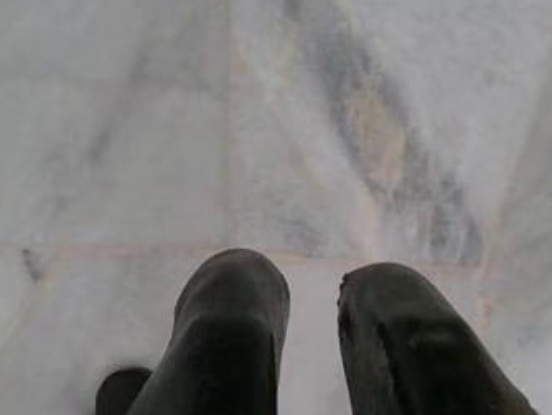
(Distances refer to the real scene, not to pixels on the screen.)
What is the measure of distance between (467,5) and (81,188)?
1.425 feet

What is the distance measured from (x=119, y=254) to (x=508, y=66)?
1.445 feet

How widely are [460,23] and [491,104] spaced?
0.090 m

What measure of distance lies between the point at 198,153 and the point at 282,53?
5.22 inches

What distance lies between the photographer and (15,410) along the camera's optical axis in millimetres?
617

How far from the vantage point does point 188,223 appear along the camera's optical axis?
65.2cm

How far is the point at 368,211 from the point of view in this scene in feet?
2.203

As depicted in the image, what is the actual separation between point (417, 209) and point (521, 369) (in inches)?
7.68

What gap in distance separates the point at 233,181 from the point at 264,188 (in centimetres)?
3.1

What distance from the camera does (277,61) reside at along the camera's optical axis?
679mm

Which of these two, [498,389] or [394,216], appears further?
[394,216]

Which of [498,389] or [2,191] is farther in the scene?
[2,191]

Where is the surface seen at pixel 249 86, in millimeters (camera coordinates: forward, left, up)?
(673, 27, 119)

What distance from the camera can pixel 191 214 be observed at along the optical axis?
2.143 feet

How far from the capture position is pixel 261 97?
2.208 feet

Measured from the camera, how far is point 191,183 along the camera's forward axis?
657 mm

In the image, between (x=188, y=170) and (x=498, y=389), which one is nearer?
(x=498, y=389)

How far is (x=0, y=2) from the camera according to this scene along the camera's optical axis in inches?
26.02

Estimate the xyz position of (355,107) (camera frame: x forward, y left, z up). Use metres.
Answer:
(0.681, -0.079, 0.099)

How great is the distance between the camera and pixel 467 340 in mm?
73

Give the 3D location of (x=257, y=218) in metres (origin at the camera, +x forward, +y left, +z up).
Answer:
(0.659, 0.019, -0.012)
